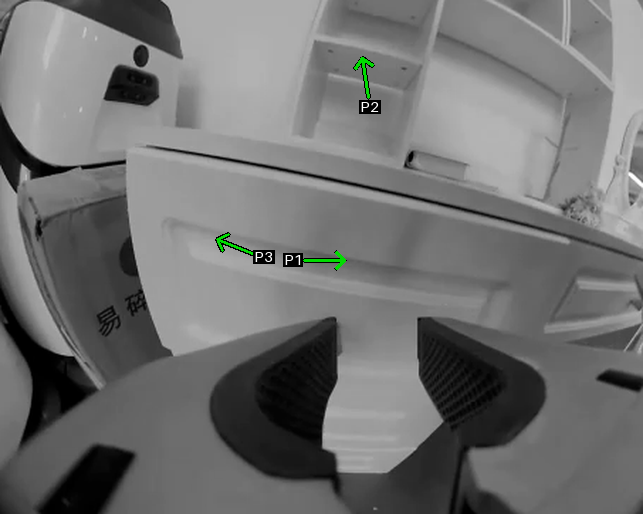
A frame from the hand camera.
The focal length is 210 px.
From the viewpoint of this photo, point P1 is 14.1 centimetres away.
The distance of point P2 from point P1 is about 53.2 centimetres.
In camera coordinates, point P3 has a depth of 14.6 centimetres.
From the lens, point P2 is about 37.6 centimetres away.
